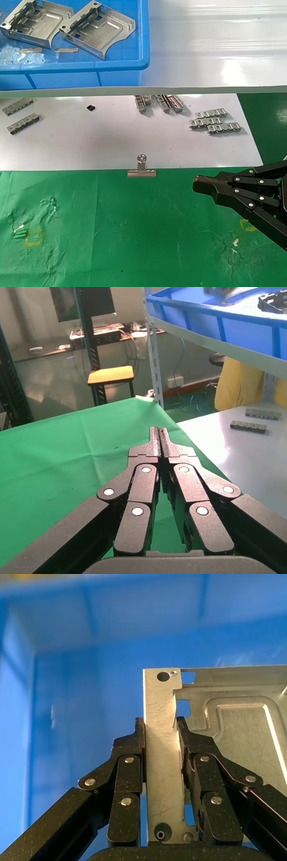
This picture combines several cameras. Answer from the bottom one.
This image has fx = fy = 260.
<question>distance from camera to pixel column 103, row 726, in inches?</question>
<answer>9.9</answer>
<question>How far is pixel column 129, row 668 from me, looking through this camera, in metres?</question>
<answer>0.284</answer>
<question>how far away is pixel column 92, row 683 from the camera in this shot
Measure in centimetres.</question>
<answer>27.7</answer>
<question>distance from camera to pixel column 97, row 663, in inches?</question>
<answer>11.4</answer>
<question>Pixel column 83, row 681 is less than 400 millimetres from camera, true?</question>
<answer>Yes</answer>
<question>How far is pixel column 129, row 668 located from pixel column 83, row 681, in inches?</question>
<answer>2.0</answer>
